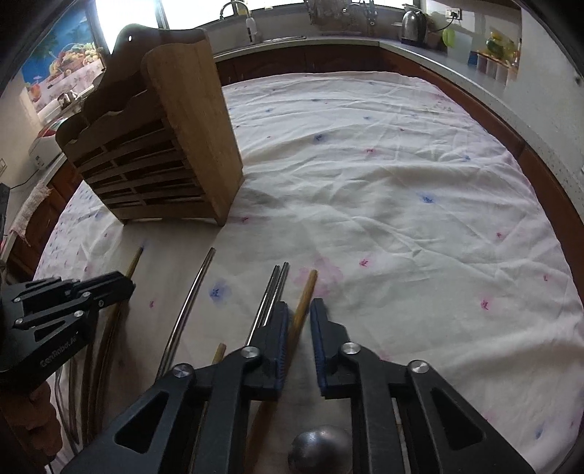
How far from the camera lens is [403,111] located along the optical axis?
24.5 centimetres

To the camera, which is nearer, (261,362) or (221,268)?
(261,362)

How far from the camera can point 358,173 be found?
0.593 ft

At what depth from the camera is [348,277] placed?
133mm

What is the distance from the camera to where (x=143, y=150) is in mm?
112

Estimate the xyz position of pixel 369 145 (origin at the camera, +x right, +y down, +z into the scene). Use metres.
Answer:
(0.074, -0.105, 0.203)

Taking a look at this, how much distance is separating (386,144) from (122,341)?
0.300 meters

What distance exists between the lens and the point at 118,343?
123mm

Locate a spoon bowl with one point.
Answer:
(321, 449)

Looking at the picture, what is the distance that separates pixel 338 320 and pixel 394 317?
33mm

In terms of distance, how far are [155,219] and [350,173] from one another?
0.613 ft

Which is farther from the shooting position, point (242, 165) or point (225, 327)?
point (242, 165)

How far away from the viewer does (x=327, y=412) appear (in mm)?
93

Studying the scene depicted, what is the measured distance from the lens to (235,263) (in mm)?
150

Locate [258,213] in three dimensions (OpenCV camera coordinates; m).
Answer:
(-0.029, -0.027, 0.171)

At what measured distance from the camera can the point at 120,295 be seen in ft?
0.364

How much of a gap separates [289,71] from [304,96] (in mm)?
842

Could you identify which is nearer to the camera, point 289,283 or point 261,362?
point 261,362
